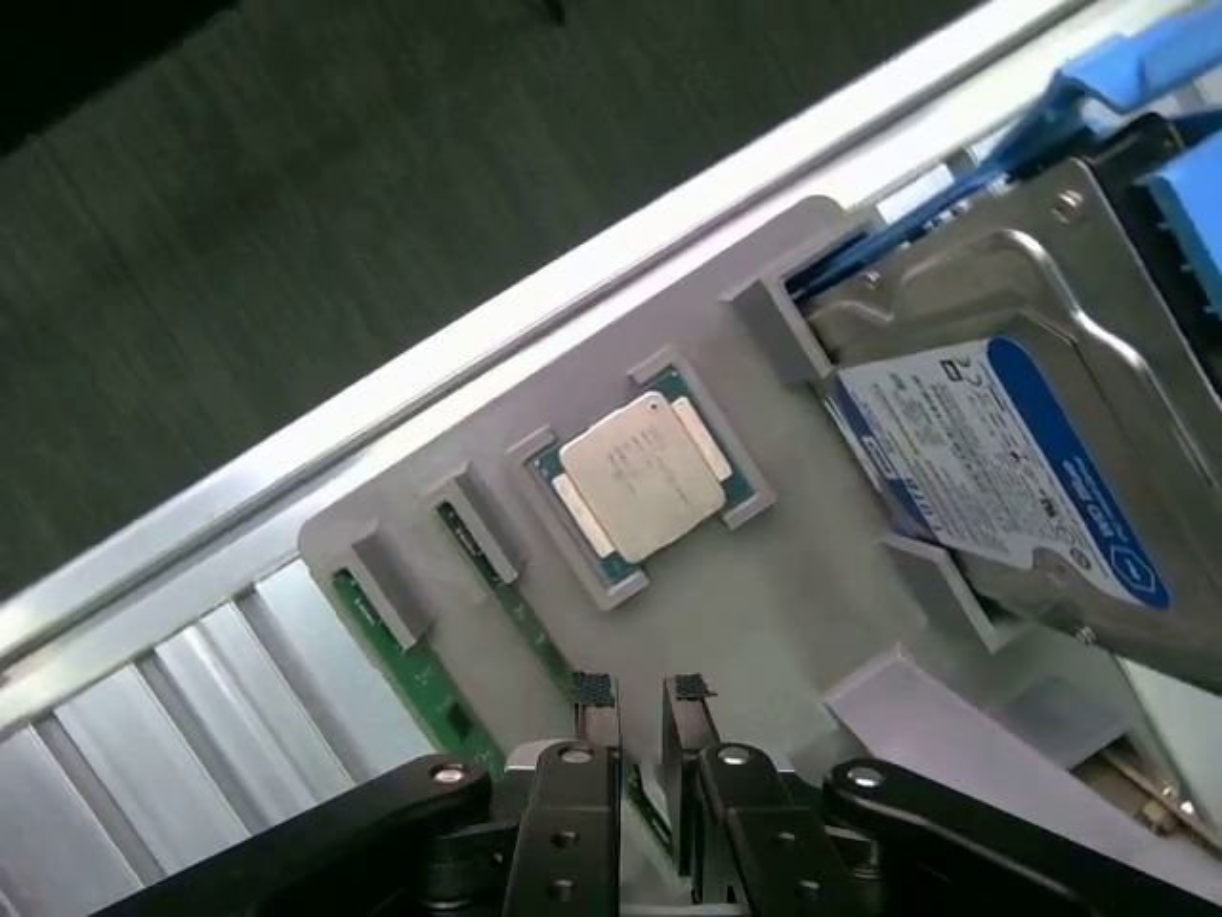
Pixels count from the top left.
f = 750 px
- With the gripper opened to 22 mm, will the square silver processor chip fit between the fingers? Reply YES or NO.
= NO.
